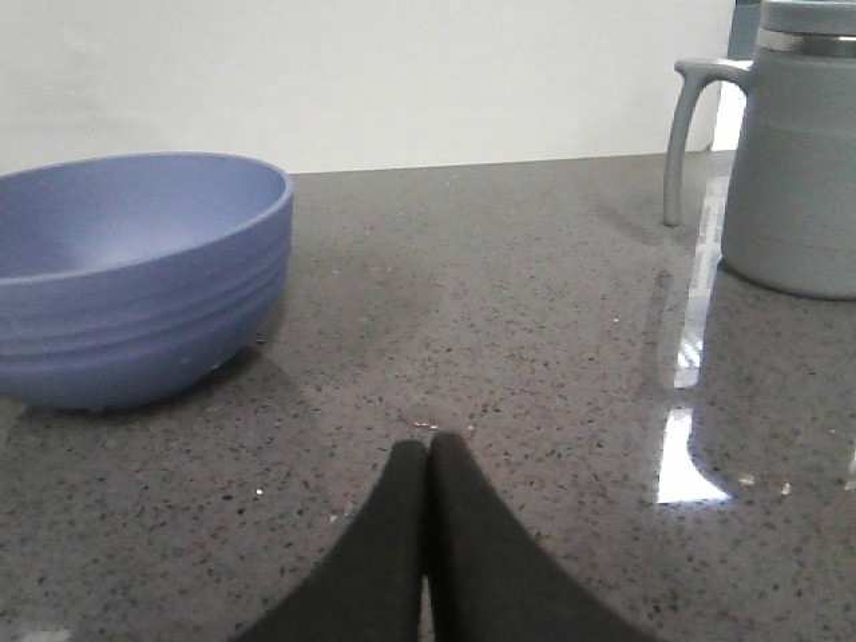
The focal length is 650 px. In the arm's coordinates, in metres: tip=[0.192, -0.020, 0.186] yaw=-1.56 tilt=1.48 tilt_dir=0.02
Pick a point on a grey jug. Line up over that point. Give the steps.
Grey jug: at (796, 149)
Going straight down, the gripper lands: below the image
Offset right in the image ≈ 0.168 m
Offset up in the image ≈ 0.207 m
Image right, in the arm's axes = (cos(yaw), sin(yaw)) = (cos(-1.56), sin(-1.56)) = (0.011, -1.000)
Image up, in the arm's axes = (-sin(yaw), cos(yaw)) = (1.000, 0.011)
Move = offset right × image right + offset up × image up = 0.168 × (0.011, -1.000) + 0.207 × (1.000, 0.011) = (0.209, -0.166) m
Target = tip + move = (0.192, -0.020) + (0.209, -0.166) = (0.401, -0.186) m
Length of the move = √(0.209² + (-0.166)²) = 0.267 m
Lined up to begin with (within 0.02 m)? 0.267 ≥ 0.02, so no
